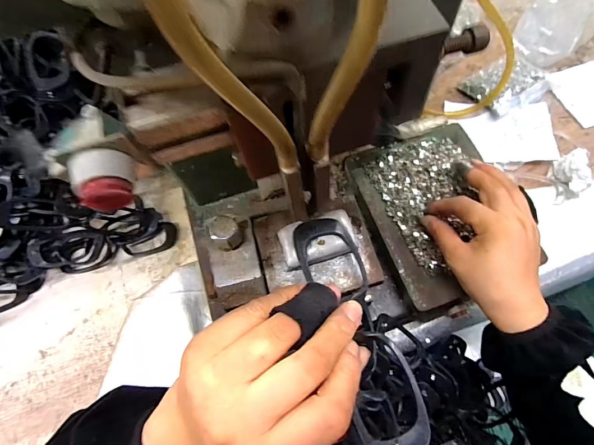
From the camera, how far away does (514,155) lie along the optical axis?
513mm

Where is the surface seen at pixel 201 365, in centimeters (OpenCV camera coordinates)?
(-4.8, 7.2, 17.7)

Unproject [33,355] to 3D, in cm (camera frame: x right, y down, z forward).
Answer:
(-31.6, 16.1, 44.1)

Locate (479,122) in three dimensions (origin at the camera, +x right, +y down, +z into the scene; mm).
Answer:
(303, -166, 557)

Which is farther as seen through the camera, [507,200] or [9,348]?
[9,348]

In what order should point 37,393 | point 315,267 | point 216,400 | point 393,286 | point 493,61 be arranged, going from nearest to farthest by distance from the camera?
point 216,400 → point 315,267 → point 393,286 → point 37,393 → point 493,61

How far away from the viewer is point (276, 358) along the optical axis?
0.172m

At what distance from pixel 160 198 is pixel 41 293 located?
191 millimetres

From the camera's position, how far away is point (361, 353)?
0.197 m

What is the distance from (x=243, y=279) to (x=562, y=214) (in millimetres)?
490

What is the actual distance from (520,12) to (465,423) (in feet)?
2.487

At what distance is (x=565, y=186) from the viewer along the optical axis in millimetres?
482

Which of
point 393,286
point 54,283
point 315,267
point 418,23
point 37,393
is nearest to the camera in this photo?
point 418,23

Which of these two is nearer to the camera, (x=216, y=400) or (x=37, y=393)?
(x=216, y=400)

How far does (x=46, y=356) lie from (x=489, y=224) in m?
0.520

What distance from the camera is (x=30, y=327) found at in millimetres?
453

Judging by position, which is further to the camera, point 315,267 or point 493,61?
point 493,61

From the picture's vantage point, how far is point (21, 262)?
481 millimetres

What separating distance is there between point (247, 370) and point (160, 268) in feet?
1.127

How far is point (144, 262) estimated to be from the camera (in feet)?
1.576

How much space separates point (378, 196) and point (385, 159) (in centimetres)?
5.1

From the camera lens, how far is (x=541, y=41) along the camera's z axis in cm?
65.4

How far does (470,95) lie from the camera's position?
0.567 meters
